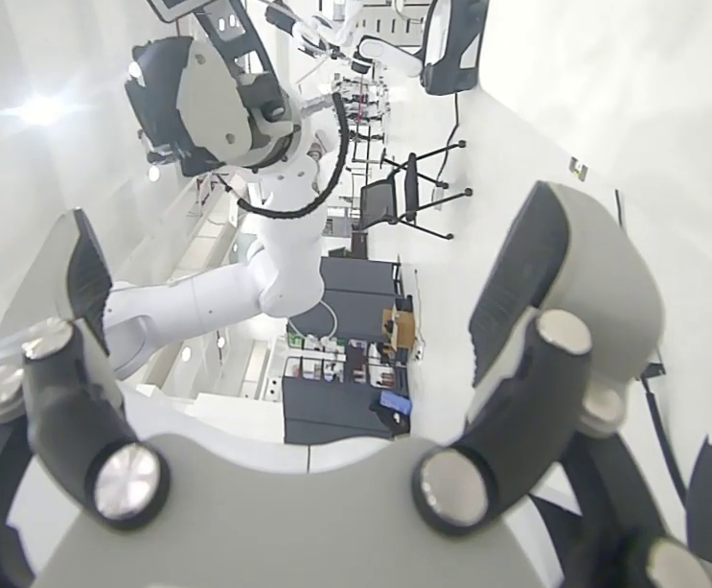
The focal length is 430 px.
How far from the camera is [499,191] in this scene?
2584 millimetres

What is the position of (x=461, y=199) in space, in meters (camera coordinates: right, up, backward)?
(0.808, 0.769, -3.393)

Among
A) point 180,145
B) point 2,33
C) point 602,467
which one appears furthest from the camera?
point 2,33

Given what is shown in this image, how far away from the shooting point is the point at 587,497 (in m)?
0.09

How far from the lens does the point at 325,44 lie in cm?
268.2

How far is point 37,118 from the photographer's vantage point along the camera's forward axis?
4.13 metres

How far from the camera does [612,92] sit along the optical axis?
316mm

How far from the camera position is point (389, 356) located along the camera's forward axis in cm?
589.0

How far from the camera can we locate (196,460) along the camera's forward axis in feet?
0.22

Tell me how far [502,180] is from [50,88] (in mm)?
5046

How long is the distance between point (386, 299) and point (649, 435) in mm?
4264

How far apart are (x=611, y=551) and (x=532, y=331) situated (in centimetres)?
3.0

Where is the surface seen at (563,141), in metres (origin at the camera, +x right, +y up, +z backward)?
(0.185, 0.140, -0.389)

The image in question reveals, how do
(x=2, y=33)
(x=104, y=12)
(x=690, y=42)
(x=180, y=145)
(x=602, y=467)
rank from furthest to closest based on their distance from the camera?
(x=104, y=12) > (x=2, y=33) > (x=690, y=42) > (x=180, y=145) > (x=602, y=467)

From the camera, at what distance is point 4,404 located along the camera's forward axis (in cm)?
7.4

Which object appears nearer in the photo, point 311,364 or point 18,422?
point 18,422

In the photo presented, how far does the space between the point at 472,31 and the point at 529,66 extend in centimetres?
276.8

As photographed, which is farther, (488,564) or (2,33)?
(2,33)

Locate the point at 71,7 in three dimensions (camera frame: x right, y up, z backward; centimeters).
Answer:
(-347.0, 343.7, -408.8)

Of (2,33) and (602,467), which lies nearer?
(602,467)

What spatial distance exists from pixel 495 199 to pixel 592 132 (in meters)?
2.44

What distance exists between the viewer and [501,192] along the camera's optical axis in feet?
8.39
